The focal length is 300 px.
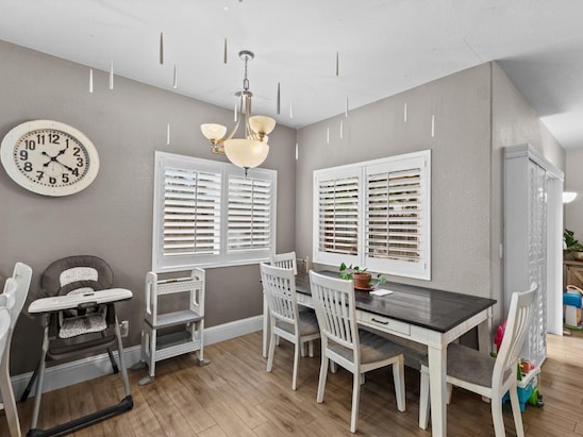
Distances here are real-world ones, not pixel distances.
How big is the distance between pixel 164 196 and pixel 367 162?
2131mm

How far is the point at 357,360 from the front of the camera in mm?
1956

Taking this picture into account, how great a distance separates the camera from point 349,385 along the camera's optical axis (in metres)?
2.51

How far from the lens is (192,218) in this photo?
10.4 ft

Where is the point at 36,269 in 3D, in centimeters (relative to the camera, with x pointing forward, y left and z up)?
(237, 199, -40)

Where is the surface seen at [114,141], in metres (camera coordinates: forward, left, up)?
(2.73, 1.60, 0.69)

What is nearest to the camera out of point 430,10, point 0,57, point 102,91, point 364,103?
point 430,10

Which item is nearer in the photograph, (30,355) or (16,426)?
(16,426)

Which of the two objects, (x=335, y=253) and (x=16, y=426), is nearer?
(x=16, y=426)

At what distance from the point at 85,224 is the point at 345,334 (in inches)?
90.6

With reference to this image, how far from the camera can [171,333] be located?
3053 millimetres

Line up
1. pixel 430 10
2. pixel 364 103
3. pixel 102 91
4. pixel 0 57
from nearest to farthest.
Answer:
pixel 430 10, pixel 0 57, pixel 102 91, pixel 364 103

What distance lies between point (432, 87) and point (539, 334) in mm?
2484

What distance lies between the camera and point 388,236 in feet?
10.1

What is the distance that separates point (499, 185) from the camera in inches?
98.8

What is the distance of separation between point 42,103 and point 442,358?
3375 mm

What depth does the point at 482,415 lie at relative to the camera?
82.9 inches

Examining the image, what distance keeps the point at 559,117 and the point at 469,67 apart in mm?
2051

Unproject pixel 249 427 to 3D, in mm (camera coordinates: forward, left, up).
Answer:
(1993, 279, -1387)

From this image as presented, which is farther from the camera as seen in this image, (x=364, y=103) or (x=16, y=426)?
(x=364, y=103)

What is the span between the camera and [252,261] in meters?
3.69

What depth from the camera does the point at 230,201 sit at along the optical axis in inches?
137

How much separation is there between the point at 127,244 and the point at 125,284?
37 cm
